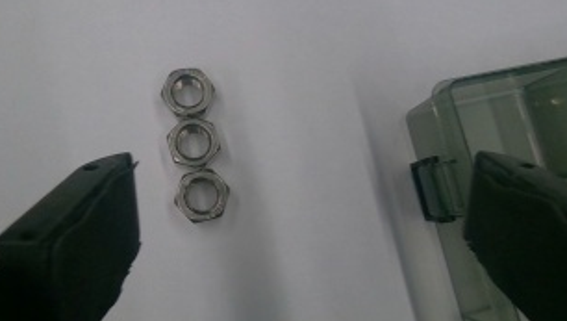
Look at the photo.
Give me the depth of the grey compartment box located at (540, 136). Measure in inches. Round it. Reply in plain English. Answer: The camera is 8 inches from the grey compartment box located at (540, 136).
What's the depth of the spot at pixel (499, 25) in this frame, in inches? Round it. Reply in plain English. Answer: Maybe 8 inches.
Camera-to-spot at pixel (130, 13) range, in inches? Round it. Reply in plain English. Answer: 7 inches, roughly.
What is the depth value of the spot at pixel (529, 236), in inches? Round it. Reply in plain English. Answer: Close to 3 inches.
Estimate the camera's range to the spot at pixel (265, 184). Measure in inches. Round it. Reply in plain English. Answer: The depth is 7 inches.
